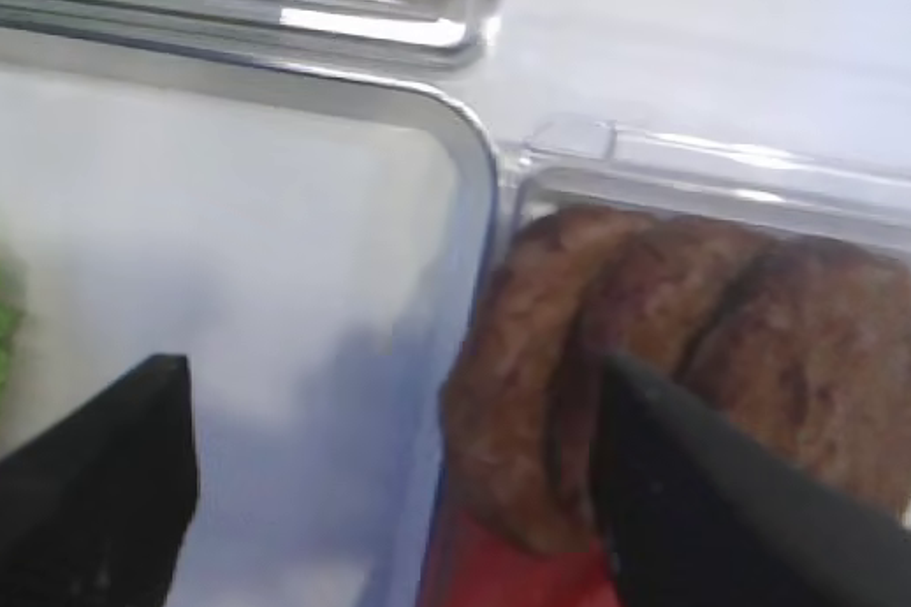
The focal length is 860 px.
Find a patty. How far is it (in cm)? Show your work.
Position in the image: (495, 393)
Opposite edges: (501, 530), (566, 209)
Apparent span = √((566 − 501)² + (530 − 209)²) = 328 px
True span ≈ 7.6 cm
Distance from the camera = focal length × true span ÷ apparent span = 860 × 7.6 ÷ 328 = 19.9 cm
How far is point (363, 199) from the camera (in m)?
0.25
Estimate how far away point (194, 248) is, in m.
0.26
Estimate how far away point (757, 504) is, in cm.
7.9
